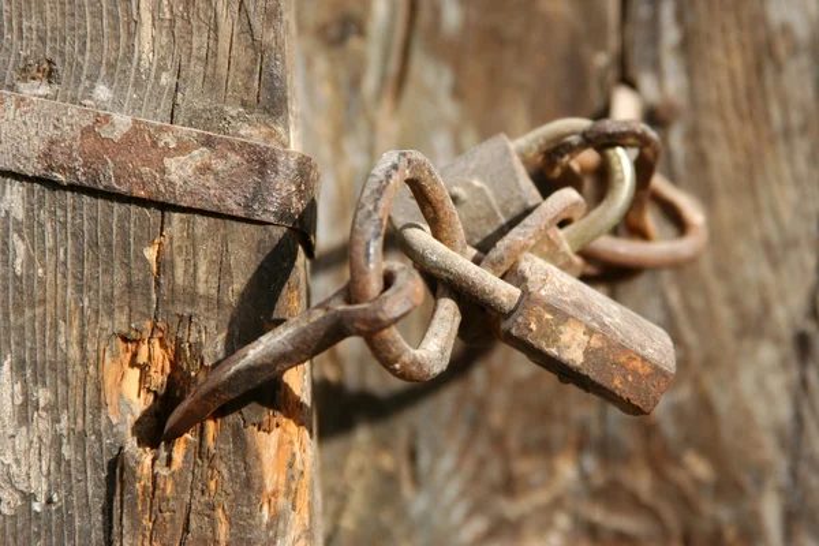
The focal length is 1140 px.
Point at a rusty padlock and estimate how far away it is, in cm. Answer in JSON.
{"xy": [557, 317], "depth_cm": 32.6}
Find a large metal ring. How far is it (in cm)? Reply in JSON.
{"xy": [374, 260], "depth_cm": 29.0}
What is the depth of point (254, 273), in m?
0.327
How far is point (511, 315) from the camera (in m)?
0.325
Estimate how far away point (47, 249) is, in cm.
32.4
